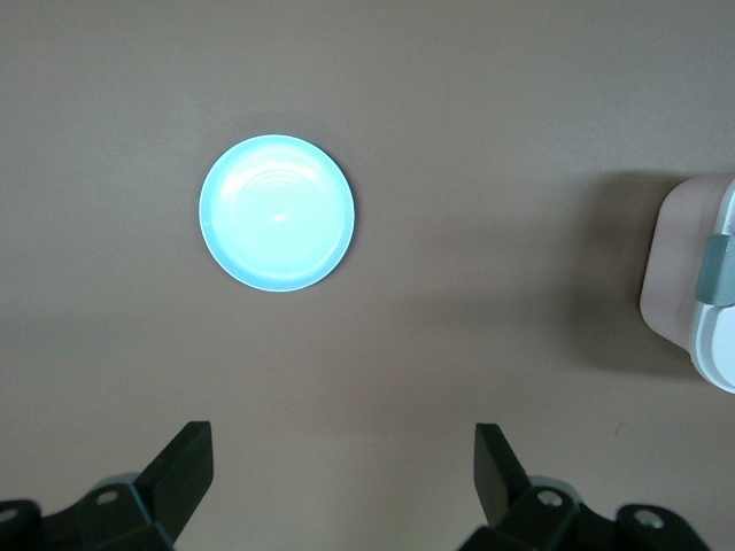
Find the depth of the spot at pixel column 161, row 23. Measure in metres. 0.511 m
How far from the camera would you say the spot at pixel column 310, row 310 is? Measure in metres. 0.570 m
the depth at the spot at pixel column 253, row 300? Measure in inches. 22.4 in
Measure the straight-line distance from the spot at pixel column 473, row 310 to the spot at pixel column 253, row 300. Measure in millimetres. 282 mm
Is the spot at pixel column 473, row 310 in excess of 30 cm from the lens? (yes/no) yes
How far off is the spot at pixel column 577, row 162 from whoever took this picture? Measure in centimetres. 53.4 cm
